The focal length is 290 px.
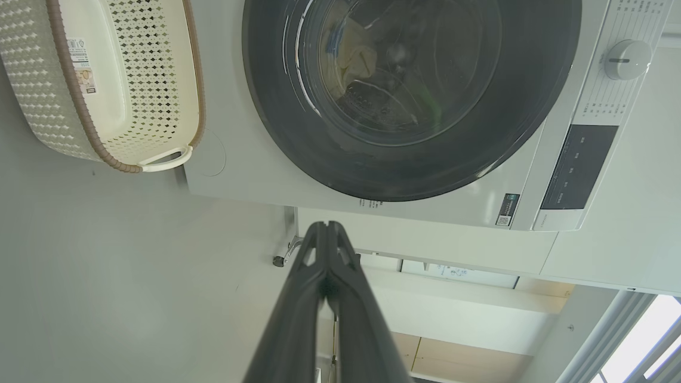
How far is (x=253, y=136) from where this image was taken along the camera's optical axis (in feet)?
1.761

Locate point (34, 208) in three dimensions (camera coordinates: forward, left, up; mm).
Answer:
(347, 402, -23)

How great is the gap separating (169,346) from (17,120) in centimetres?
56.6

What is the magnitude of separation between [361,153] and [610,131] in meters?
0.380

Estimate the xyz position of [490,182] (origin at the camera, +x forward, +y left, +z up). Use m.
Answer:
(0.498, -0.250, 0.015)

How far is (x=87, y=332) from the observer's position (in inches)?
17.23

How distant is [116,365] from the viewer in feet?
1.649

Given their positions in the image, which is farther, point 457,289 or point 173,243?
point 457,289

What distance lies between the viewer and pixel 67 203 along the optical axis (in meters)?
0.390

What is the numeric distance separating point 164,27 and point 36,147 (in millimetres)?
249

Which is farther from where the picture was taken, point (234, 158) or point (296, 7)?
point (234, 158)

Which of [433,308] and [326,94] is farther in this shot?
[433,308]

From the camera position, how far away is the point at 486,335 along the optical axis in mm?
3706

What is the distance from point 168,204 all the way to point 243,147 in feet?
0.734

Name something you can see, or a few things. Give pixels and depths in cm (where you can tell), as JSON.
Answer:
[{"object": "door", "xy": [515, 98], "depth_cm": 43.3}, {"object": "clothes", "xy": [357, 56]}]

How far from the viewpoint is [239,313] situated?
1.029 metres

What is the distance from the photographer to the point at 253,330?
3.903 feet

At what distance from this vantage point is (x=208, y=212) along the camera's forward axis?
0.765m
